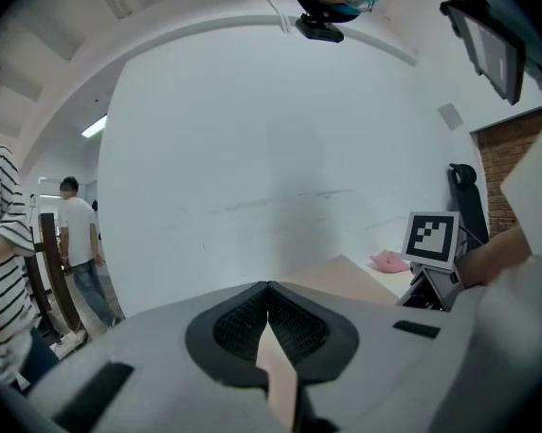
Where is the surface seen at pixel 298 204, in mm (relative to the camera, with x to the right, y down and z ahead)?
(97, -43, 489)

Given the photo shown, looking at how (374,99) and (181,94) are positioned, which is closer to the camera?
(181,94)

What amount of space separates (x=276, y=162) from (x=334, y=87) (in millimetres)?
489

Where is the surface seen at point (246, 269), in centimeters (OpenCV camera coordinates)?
(-8.4, 18.7, 48.1)

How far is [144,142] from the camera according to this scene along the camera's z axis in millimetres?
426

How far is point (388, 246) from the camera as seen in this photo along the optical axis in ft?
1.734

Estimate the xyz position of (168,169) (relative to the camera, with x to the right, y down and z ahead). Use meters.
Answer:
(-0.380, -0.175, 0.443)

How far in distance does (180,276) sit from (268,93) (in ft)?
2.615

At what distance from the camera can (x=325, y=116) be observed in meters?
0.489

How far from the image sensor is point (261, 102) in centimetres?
46.6

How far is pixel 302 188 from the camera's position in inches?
19.25

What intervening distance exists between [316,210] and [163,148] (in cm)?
62.9

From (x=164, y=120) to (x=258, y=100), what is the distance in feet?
1.293

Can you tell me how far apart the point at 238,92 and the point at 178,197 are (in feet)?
1.570

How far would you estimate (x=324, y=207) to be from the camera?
49.7 centimetres

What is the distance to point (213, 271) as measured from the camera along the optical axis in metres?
0.471

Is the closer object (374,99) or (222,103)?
(222,103)

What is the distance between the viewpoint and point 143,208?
0.439 m

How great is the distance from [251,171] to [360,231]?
1.548 ft

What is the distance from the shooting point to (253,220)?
47.8cm

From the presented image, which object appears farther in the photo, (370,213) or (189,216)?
(370,213)
